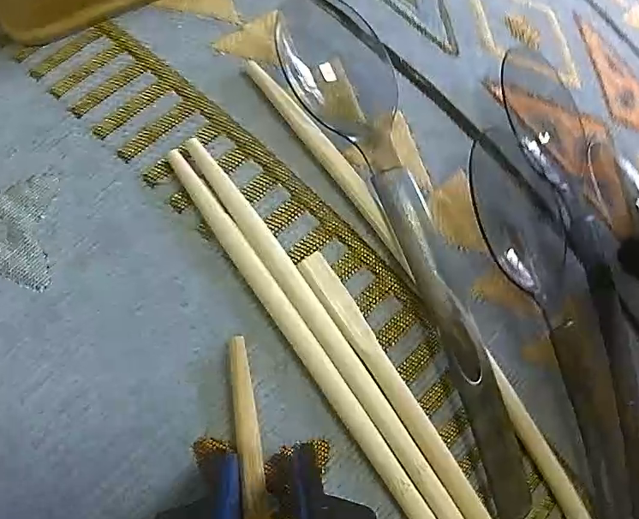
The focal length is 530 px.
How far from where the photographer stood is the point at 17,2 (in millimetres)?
123

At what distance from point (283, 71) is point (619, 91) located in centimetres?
15.2

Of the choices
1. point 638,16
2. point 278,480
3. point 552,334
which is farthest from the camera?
point 638,16

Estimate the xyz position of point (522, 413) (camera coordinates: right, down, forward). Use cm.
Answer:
(5.9, 4.2, 14.0)

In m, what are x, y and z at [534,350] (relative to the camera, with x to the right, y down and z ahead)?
(0.066, 0.026, 0.151)

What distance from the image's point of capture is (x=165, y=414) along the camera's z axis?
0.12 metres

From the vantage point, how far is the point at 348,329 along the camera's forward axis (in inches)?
5.31

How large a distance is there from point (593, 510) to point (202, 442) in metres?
0.13

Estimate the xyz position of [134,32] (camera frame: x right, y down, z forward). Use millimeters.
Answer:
(-55, -73, 148)

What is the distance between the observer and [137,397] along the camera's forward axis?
120 mm

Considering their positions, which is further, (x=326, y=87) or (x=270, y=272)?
(x=326, y=87)

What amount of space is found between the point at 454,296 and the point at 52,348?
10.8 cm

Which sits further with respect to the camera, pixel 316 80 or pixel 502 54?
pixel 502 54

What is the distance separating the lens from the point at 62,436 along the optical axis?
0.11 m

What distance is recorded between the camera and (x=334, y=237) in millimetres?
144

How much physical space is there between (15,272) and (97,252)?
23 millimetres

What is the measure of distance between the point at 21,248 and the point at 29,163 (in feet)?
0.08

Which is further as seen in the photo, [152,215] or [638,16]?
[638,16]

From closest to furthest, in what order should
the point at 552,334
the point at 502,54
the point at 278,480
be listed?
the point at 278,480, the point at 552,334, the point at 502,54

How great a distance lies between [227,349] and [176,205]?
40 mm

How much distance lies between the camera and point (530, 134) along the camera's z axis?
174mm

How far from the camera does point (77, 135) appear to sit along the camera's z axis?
135mm

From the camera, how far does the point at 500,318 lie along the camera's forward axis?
15.0cm
